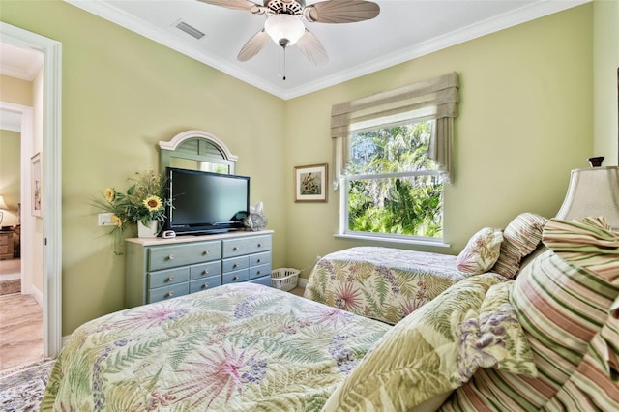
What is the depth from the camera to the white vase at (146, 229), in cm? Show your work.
Edge pixels: (137, 229), (157, 229)
Physical span across the view ≈ 18.9 cm
Span in the image = 157 − 137 = 20 px
Focal length ≈ 260 px
Depth = focal length × physical span ÷ span in the image = 260 × 18.9 ÷ 20 = 245.7 cm
